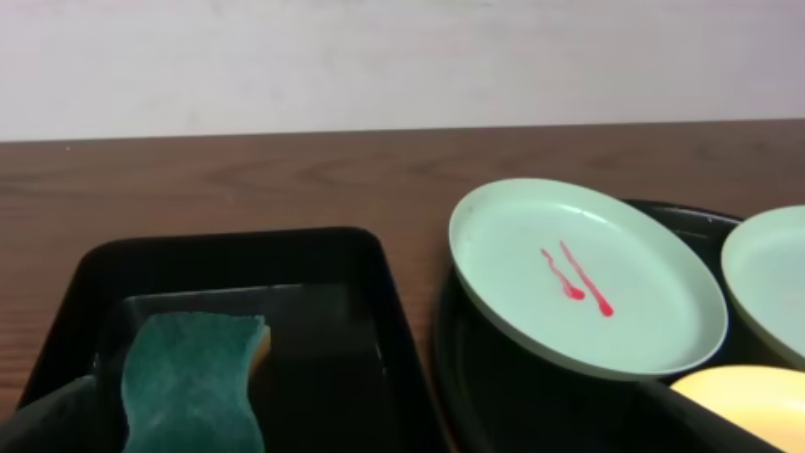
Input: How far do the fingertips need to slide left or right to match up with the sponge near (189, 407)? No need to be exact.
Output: 8 cm left
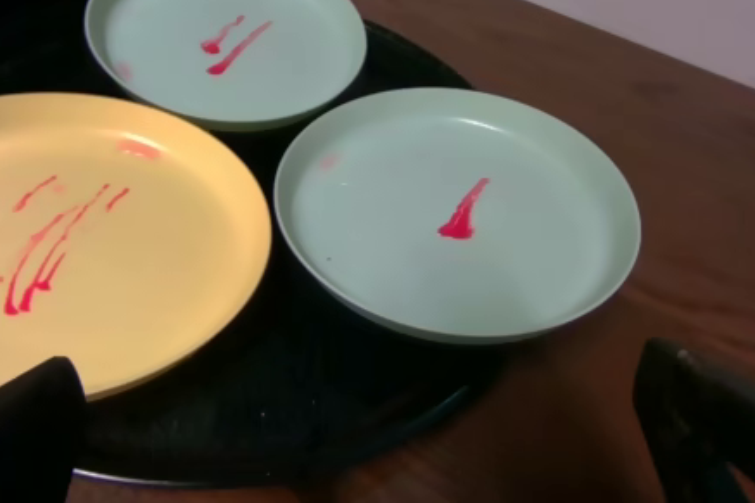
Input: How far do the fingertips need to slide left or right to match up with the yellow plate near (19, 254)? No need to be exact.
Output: 15 cm left
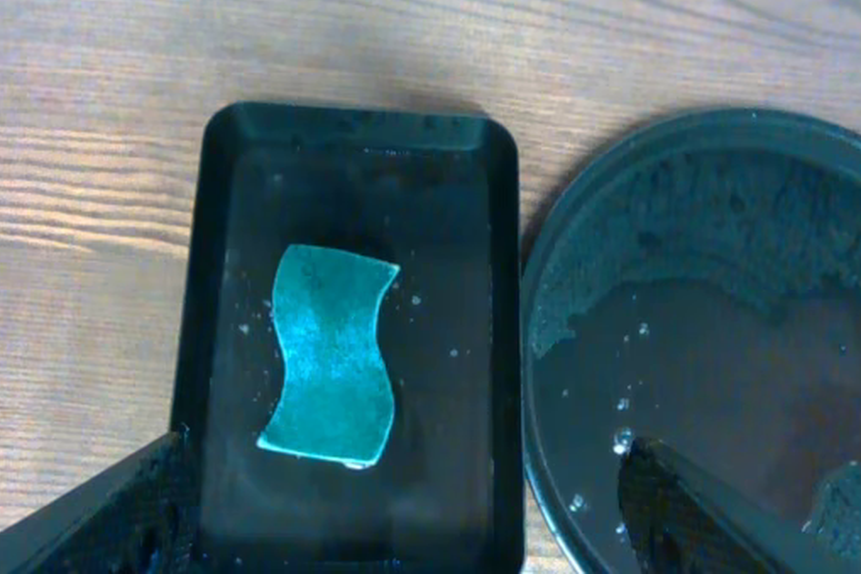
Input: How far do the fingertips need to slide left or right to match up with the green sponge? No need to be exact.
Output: 4 cm left
